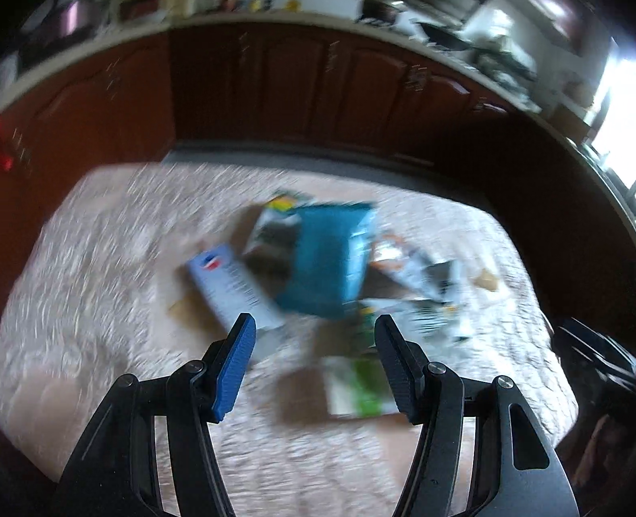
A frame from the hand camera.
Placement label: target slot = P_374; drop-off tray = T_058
- Estimate the camera's range to the spot at pixel (178, 357). A rough figure will do. Tell me briefly.
- Approximately 18cm.
- Find the distance between the pale blue-white packet at (233, 291) and the camera. A rough figure will do. Tell me briefly.
- It's about 22cm away.
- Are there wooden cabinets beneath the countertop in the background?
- Yes, there are.
- i need the depth for the blue bag at (330, 259)
A rough figure will do. Tell me briefly.
- It's roughly 21cm from the lens.
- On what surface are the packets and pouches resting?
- On the cloth-covered table
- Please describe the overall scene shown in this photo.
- A black two-fingered gripper with blue pads reaches toward a table covered with a pale, textured cloth. Several packets and pouches lie in a cluster on the table. Behind it, dark reddish-brown wooden cabinets run beneath a curved-looking countertop that holds various kitchen items.
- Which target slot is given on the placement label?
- P_374
